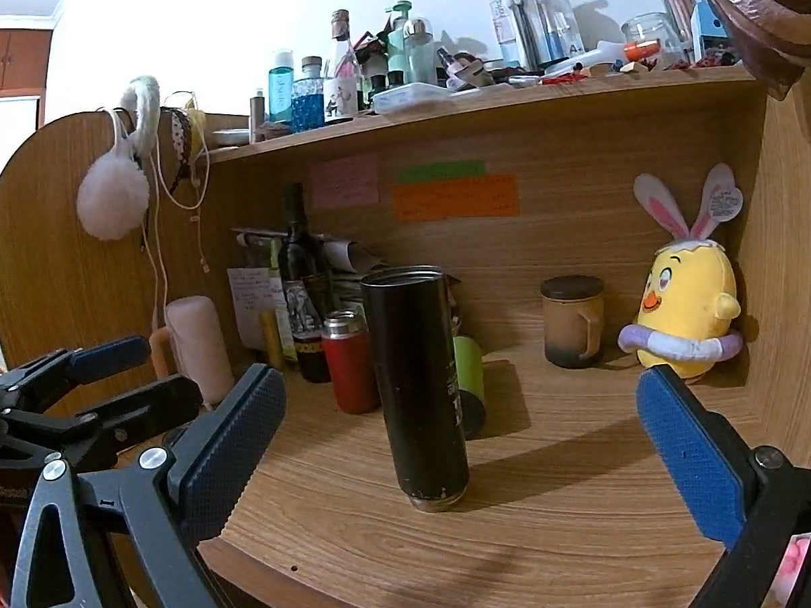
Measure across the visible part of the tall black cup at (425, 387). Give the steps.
Physical size ≈ 5.9 cm
Edges: (379, 393), (457, 384)
Size in the image = sqrt((457 - 379)^2 + (393 - 384)^2) = 79 px
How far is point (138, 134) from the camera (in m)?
0.428
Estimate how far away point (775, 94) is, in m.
0.201
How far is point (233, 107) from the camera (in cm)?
79.6
